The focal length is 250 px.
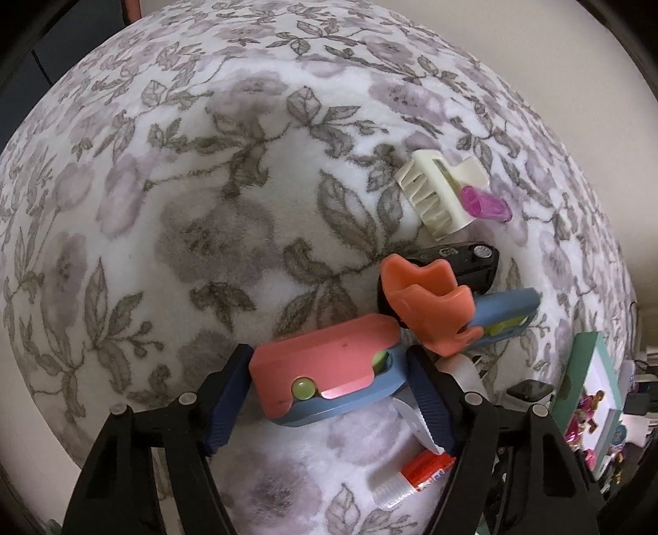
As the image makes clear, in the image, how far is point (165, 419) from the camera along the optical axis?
0.199ft

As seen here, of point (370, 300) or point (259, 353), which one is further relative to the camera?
point (370, 300)

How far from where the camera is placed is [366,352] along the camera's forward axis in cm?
10.4

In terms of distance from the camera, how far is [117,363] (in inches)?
4.09

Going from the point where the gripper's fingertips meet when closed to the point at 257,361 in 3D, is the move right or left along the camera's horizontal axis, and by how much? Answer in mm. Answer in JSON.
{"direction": "left", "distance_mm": 29}

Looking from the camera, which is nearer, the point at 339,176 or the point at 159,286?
the point at 159,286

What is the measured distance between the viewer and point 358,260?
0.138m

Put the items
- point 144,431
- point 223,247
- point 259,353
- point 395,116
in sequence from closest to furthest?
point 144,431, point 259,353, point 223,247, point 395,116

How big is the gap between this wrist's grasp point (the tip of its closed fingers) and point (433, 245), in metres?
0.090

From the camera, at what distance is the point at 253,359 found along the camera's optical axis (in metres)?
0.102

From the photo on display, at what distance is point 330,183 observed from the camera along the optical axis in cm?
14.3

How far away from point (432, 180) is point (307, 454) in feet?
0.543

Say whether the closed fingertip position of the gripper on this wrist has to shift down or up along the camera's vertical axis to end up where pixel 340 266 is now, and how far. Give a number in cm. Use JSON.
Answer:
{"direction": "up", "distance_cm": 4.3}

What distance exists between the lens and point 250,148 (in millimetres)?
139

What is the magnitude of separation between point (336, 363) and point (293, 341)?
21 mm

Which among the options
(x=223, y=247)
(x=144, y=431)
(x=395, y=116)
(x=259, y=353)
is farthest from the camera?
(x=395, y=116)

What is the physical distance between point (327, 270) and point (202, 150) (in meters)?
0.114

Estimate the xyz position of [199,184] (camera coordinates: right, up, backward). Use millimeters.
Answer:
(-77, 59, -130)

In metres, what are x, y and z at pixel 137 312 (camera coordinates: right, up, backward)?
(-0.107, -0.017, -0.112)

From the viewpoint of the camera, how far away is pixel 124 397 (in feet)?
0.332

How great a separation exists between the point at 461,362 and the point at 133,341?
0.589 ft

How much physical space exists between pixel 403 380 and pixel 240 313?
86mm

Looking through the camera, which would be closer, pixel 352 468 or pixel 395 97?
pixel 352 468

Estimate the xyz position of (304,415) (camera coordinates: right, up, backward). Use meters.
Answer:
(-0.010, -0.058, -0.100)

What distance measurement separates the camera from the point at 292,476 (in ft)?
0.362

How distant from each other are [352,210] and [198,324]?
10.6 cm

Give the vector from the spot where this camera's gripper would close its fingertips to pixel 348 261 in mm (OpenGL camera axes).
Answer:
(11, 46, -6)
